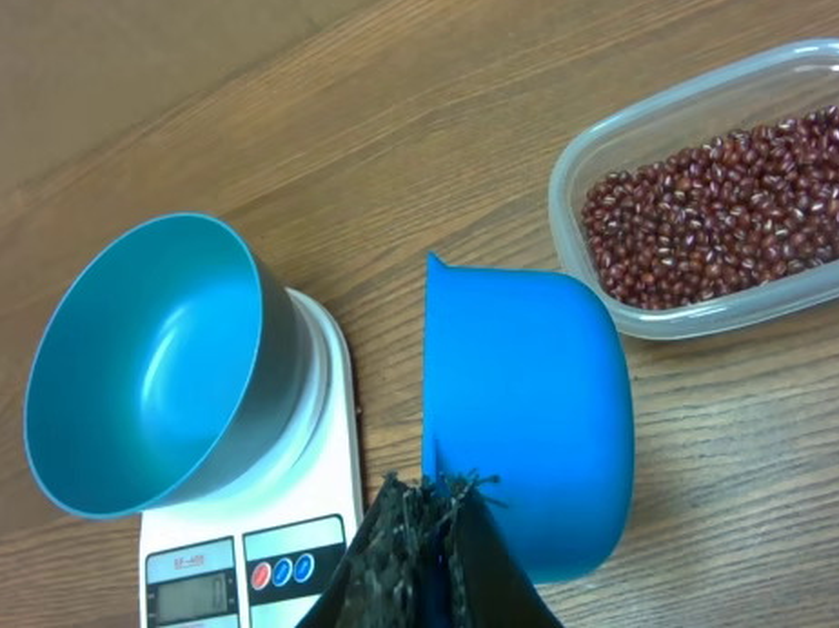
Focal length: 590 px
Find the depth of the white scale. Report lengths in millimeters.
338

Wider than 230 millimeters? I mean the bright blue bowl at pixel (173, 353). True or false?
false

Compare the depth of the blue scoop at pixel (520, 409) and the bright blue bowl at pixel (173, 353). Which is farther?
bright blue bowl

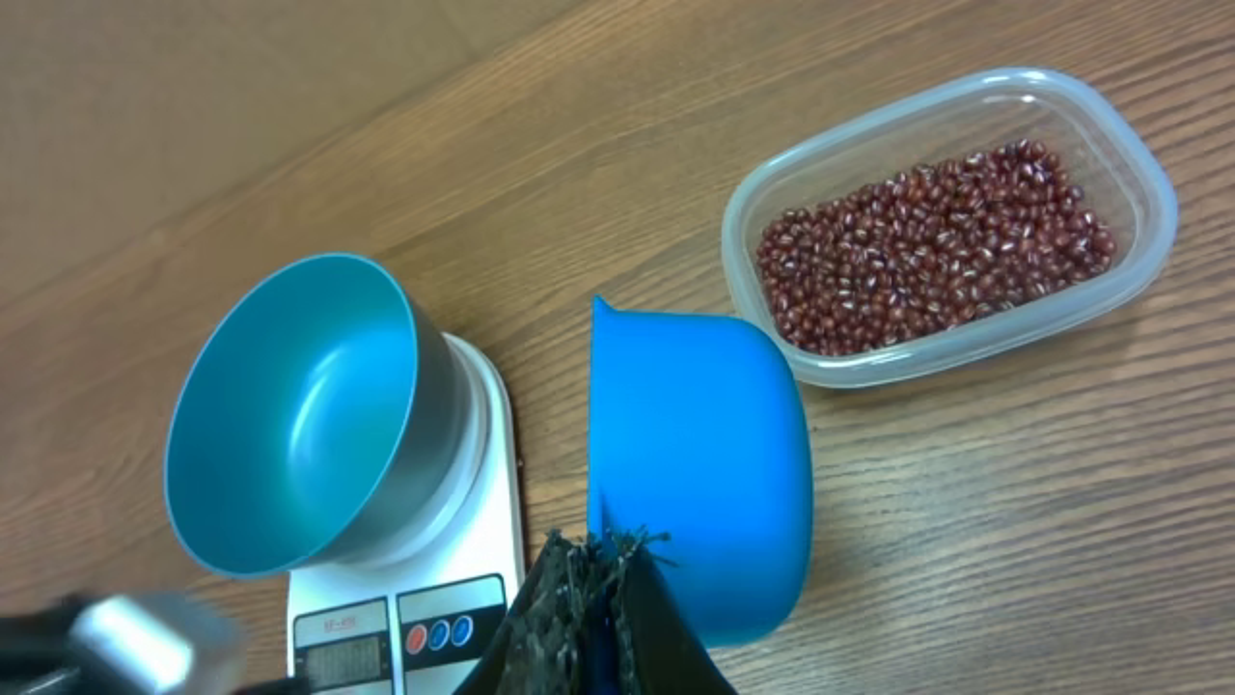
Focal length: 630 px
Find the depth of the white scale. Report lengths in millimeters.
337

